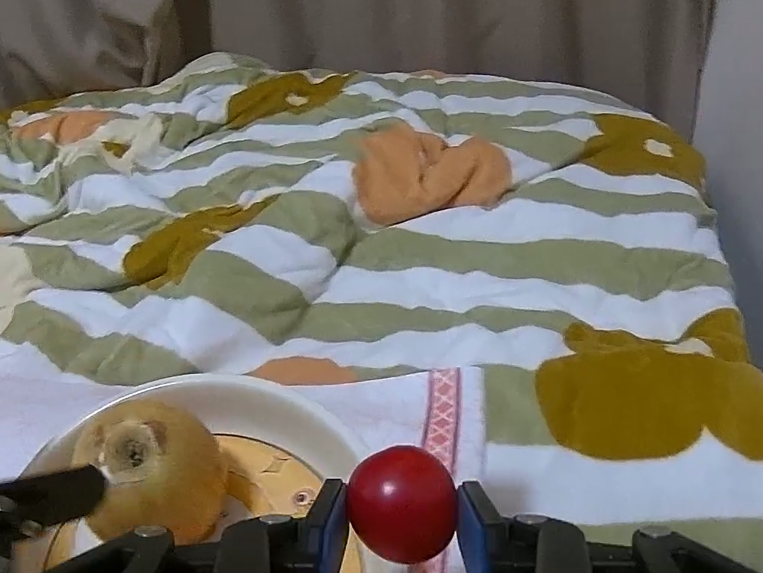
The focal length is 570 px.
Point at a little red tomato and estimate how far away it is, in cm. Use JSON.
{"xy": [403, 514], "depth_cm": 13.3}
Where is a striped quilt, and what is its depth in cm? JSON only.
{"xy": [391, 287], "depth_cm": 65.8}
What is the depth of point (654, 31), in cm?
100.8
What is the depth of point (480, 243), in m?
0.690
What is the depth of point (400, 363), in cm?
52.4
